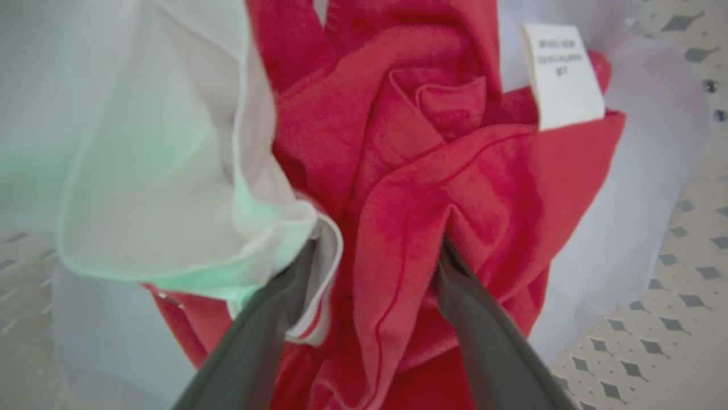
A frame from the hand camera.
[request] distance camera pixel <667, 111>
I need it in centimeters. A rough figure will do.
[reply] Its depth is about 21cm.
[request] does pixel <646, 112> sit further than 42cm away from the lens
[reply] No
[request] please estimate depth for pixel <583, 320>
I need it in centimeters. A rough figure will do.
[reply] Depth: 26cm.
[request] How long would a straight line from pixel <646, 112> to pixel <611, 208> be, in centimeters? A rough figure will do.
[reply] I get 8cm.
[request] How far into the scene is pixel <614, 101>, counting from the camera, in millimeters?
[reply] I'd estimate 206mm.
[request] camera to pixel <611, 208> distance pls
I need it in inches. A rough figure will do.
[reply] About 9in.
